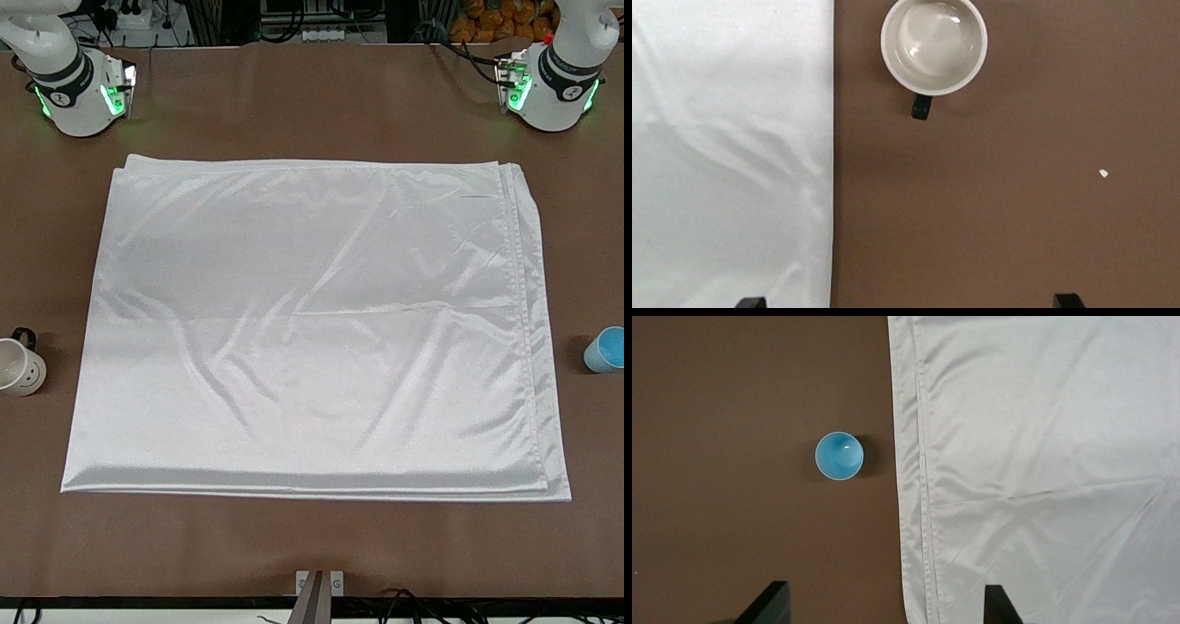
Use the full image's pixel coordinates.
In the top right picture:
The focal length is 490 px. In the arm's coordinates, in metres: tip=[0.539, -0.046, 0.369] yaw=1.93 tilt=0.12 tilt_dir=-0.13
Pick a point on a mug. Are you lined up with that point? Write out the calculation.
Mug: pixel (935, 41)
Spot straight below the gripper: (948, 106)
Offset right in the picture ~ -0.014 m
Offset up in the picture ~ 0.070 m
Picture right, in the arm's axes = (cos(yaw), sin(yaw)) = (cos(1.93), sin(1.93)) = (-0.352, 0.936)
Picture up, in the arm's axes = (-sin(yaw), cos(yaw)) = (-0.936, -0.352)
Move = offset right * picture right + offset up * picture up = -0.014 * (-0.352, 0.936) + 0.070 * (-0.936, -0.352) = (-0.061, -0.038) m
Target = tip + move = (0.539, -0.046) + (-0.061, -0.038) = (0.478, -0.084) m
Length of the move = sqrt((-0.061)**2 + (-0.038)**2) = 0.072 m
Lined up (within 0.02 m)? 0.072 >= 0.02, so no
